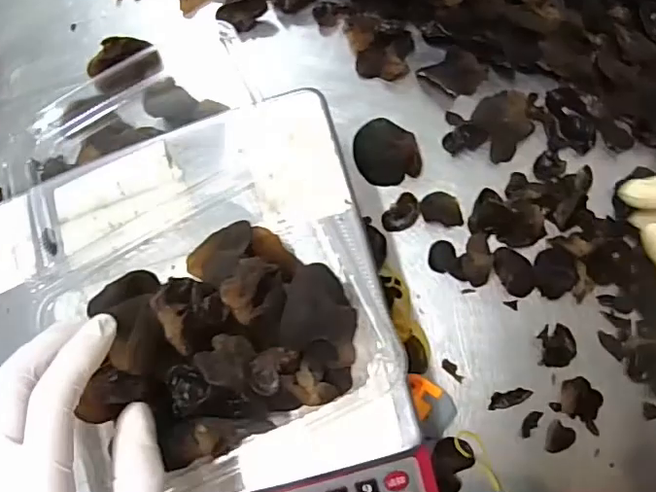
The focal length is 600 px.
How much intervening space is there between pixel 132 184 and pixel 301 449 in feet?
0.612

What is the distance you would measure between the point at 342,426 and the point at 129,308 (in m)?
0.125

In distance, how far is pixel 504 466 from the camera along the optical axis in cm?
39.2

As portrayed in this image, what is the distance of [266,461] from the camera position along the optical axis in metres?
0.303

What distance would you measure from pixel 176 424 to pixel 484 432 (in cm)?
22.6

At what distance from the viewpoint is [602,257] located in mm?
416

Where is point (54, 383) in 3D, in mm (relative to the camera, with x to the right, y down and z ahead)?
(-106, 49, 208)

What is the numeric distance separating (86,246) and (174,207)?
59 millimetres

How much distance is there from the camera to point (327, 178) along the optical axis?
34.0 cm

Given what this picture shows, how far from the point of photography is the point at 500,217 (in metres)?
0.420

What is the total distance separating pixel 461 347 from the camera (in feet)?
1.363

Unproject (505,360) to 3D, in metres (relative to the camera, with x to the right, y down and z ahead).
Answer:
(0.127, 0.080, 0.409)

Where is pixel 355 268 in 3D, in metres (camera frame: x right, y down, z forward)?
(0.015, 0.012, 0.324)

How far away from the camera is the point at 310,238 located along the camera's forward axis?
1.086ft

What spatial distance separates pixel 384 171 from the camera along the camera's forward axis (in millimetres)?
451

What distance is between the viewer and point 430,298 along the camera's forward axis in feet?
1.386
